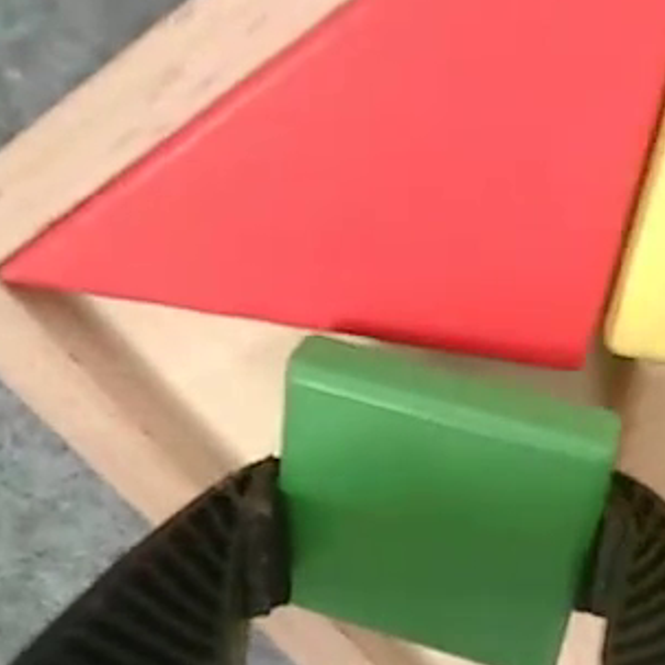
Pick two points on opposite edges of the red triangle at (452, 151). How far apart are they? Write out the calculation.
Actual span ≈ 4.7 cm
Opposite edges: (343, 7), (591, 334)
Span in pixels = √((591 − 343)² + (334 − 7)²) = 410 px
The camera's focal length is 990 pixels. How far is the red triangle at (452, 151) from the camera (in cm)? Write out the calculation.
Depth = focal length × actual span ÷ span in pixels = 990 × 4.7 ÷ 410 = 11.3 cm
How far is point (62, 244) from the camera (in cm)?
11.6
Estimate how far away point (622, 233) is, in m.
0.115
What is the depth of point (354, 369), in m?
0.107
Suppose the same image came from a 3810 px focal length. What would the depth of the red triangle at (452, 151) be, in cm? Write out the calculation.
Depth = focal length × actual span ÷ span in pixels = 3810 × 4.7 ÷ 410 = 43.7 cm
